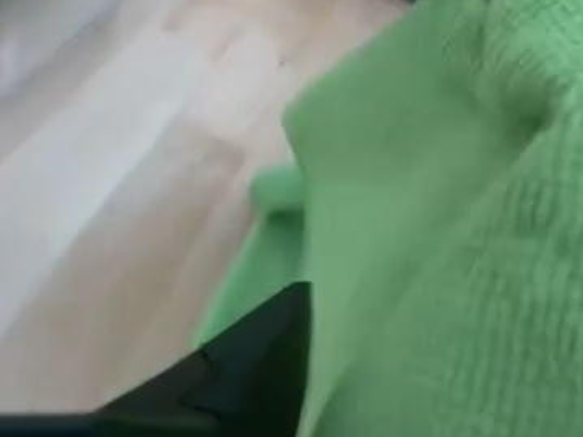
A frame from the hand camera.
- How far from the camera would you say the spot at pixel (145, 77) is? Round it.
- approx. 0.33 meters
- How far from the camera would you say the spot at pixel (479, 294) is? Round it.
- approx. 0.07 meters
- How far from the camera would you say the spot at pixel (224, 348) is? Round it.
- approx. 0.08 meters
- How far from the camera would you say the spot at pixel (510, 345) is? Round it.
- approx. 0.06 meters
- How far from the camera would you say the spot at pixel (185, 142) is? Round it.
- approx. 0.32 meters
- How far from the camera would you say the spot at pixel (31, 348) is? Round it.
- approx. 0.24 meters
